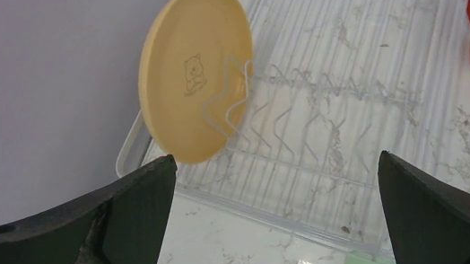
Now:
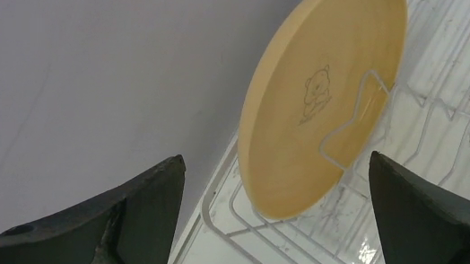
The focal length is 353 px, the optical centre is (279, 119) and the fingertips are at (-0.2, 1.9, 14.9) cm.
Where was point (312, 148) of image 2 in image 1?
[199, 116]
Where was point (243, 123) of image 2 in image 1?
[141, 91]
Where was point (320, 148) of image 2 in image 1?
[207, 117]
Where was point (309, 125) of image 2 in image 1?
[194, 98]
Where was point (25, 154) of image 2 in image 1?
out of view
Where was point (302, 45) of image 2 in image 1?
[175, 33]
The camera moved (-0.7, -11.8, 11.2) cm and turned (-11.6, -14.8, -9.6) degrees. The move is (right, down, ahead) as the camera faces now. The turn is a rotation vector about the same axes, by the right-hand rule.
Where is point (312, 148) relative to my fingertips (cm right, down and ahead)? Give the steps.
Same point in image 1: (199, 116)
Lens distortion: small
Without the rotation = (199, 116) rotated by (11.6, 14.8, 9.6) degrees = (298, 38)
Shift in y = 38 - 148 = -110 px
Pixels from centre = 38 - 119 = -81 px
Depth = (focal length · move down - pixels from centre · move ahead) / shift = (353 · (-11.8) - (-81) · 11.2) / (-110) = (-4165.4 - (-907.2)) / (-110) = -3258.2 / (-110) = 29.6 cm
Right of the camera = (x - centre x) · depth / focal length = (312 - 279) · 29.6 / 353 = 2.8 cm
Down from the camera = (y - centre y) · depth / focal length = (148 - 119) · 29.6 / 353 = 2.4 cm
Offset = (right, down, depth) - fingertips = (2.8, 2.4, 29.6) - (-0.2, 1.9, 14.9) = (3.0, 0.5, 14.7) cm
Between the fingers? no
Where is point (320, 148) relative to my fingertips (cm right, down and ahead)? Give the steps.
Same point in image 1: (207, 117)
Lens distortion: small
Without the rotation = (207, 117) rotated by (11.6, 14.8, 9.6) degrees = (306, 41)
Shift in y = 41 - 148 = -107 px
Pixels from centre = 41 - 119 = -78 px
Depth = (focal length · move down - pixels from centre · move ahead) / shift = (353 · (-11.8) - (-78) · 11.2) / (-107) = (-4165.4 - (-873.6)) / (-107) = -3291.8 / (-107) = 30.8 cm
Right of the camera = (x - centre x) · depth / focal length = (320 - 279) · 30.8 / 353 = 3.6 cm
Down from the camera = (y - centre y) · depth / focal length = (148 - 119) · 30.8 / 353 = 2.5 cm
Offset = (right, down, depth) - fingertips = (3.6, 2.5, 30.8) - (-0.2, 1.9, 14.9) = (3.8, 0.6, 15.9) cm
Between the fingers? no
